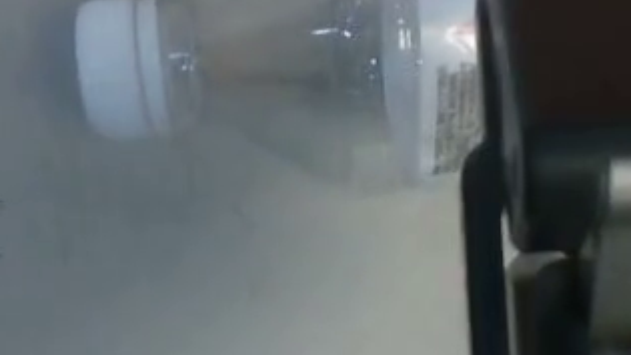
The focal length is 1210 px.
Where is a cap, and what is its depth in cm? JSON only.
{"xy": [131, 37], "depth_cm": 27.2}
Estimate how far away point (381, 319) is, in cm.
39.6
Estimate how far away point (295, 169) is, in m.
0.350
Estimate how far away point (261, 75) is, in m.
0.327
